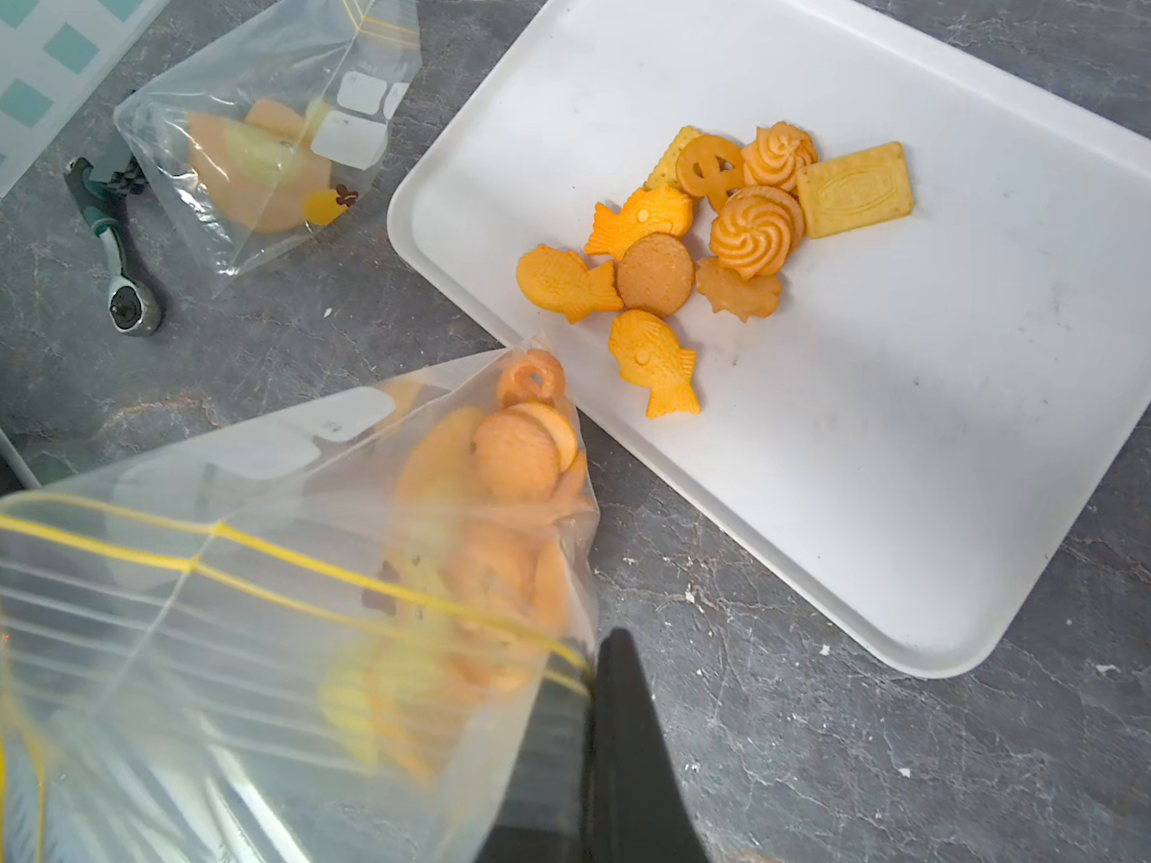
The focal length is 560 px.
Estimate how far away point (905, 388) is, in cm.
28.3
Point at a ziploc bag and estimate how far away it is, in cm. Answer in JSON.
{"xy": [255, 133], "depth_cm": 31.2}
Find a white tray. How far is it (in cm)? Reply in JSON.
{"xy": [899, 446], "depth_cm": 27.7}
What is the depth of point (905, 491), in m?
0.27
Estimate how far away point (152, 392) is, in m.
0.37
